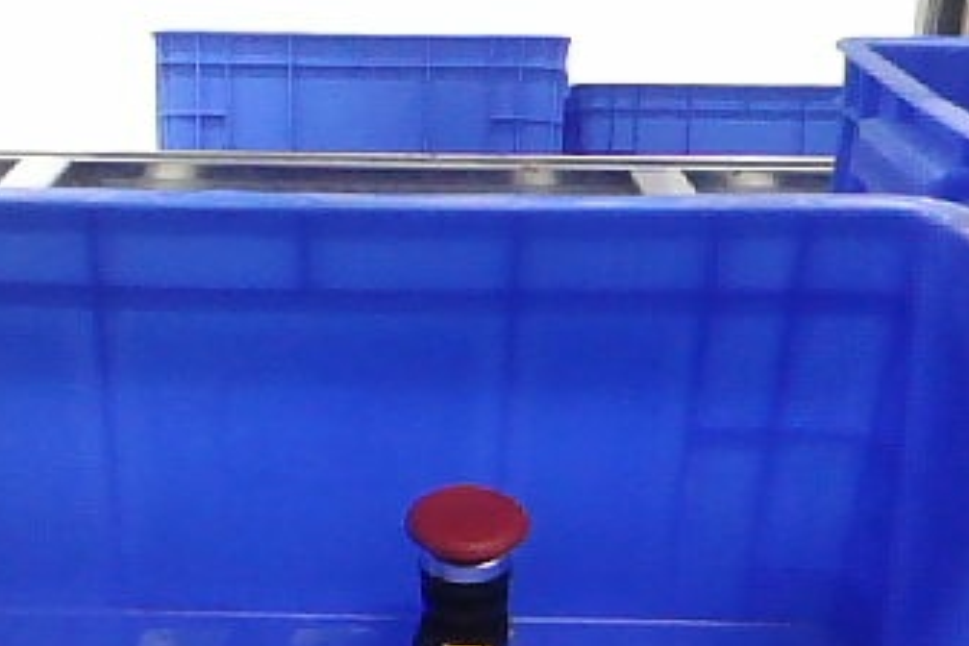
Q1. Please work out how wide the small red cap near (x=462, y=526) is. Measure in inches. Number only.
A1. 1.4

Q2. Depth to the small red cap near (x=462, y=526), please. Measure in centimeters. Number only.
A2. 42.3

